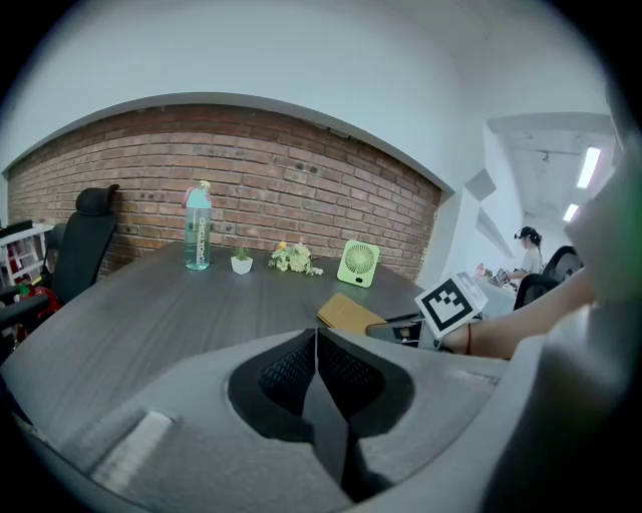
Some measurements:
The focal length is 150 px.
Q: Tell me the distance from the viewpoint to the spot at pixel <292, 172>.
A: That's 68.5 cm.
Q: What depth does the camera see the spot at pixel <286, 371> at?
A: The depth is 7.0 cm.
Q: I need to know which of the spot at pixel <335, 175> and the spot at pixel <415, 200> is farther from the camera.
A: The spot at pixel <415, 200>, by depth.
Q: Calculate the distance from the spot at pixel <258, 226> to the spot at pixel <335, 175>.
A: Close to 48.3 cm.
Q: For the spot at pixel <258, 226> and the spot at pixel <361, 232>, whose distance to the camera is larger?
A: The spot at pixel <361, 232>.
